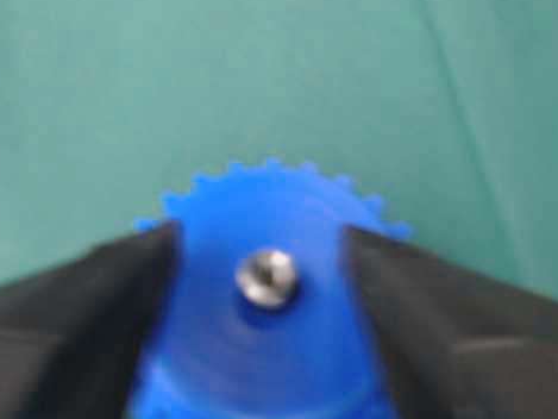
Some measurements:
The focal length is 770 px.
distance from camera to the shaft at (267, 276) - 164 millimeters
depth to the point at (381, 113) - 239 millimeters
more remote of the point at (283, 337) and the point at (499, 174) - the point at (499, 174)
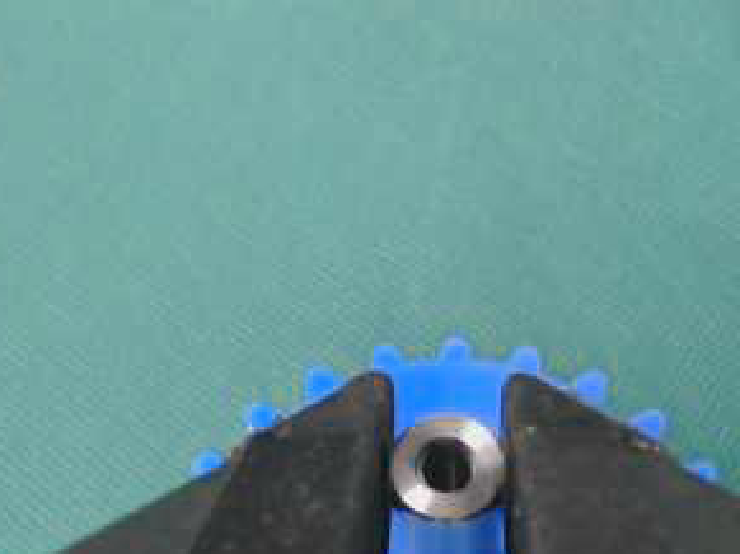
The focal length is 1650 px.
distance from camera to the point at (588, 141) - 272 millimeters
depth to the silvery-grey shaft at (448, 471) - 150 millimeters
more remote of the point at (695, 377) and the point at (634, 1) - the point at (634, 1)
